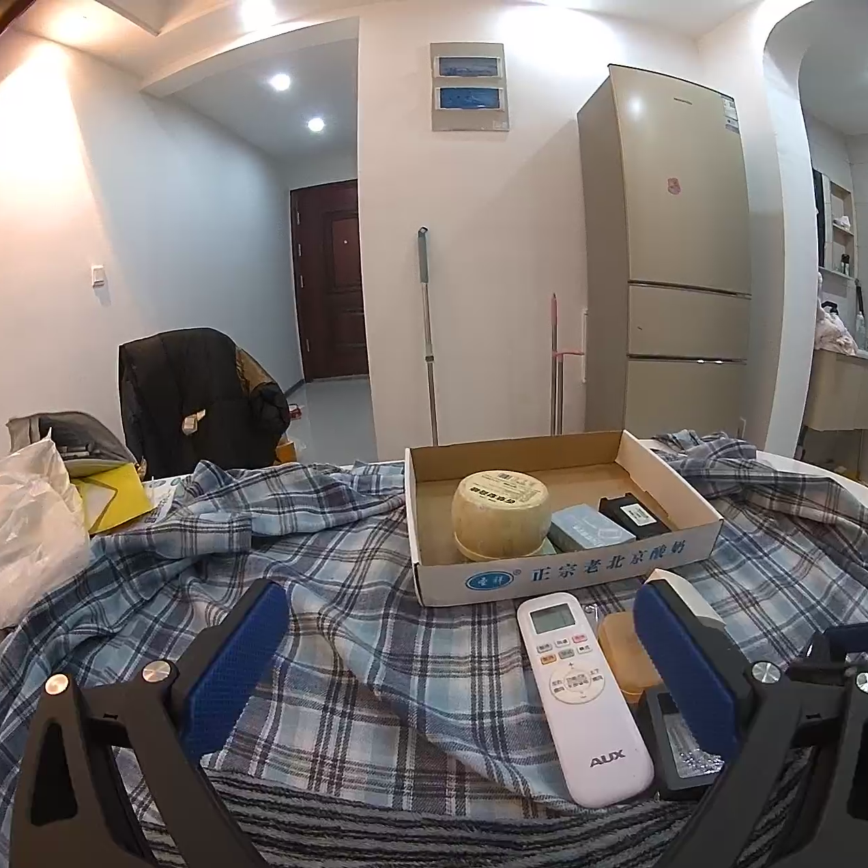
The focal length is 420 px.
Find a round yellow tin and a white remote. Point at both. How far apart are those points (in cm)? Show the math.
Round yellow tin: pixel (500, 512), depth ≈ 27.2 cm
White remote: pixel (582, 690), depth ≈ 18.5 cm
Offset in the image plane ≈ 9.1 cm
Depth offset = 27.2 − 18.5 = 8.7 cm
Distance = √(offset in the image plane² + depth offset²) = √(9.1² + 8.7²) = 12.6 cm
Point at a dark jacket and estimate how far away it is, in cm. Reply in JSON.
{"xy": [190, 396], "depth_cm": 122.6}
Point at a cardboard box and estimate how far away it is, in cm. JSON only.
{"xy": [695, 509], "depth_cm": 31.7}
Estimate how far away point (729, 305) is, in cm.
118.6
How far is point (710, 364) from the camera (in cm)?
127.9
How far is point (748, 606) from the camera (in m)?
0.241
